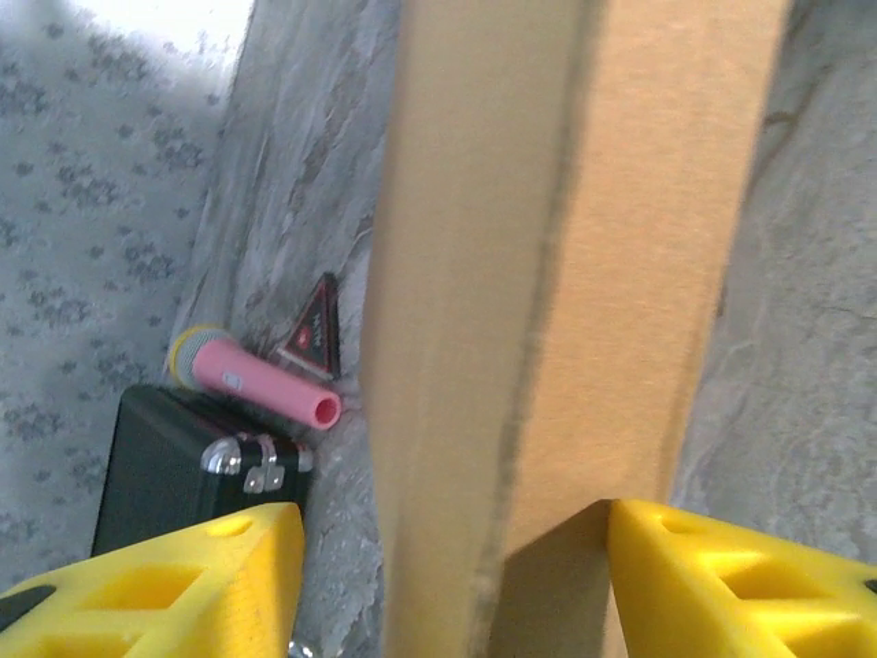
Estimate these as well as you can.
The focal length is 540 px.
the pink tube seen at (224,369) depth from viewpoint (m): 0.36
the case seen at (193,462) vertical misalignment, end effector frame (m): down 0.12
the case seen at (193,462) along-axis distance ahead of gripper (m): 0.16
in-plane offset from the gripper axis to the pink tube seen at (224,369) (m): left 0.15, down 0.11
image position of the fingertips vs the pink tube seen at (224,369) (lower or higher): lower
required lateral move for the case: left
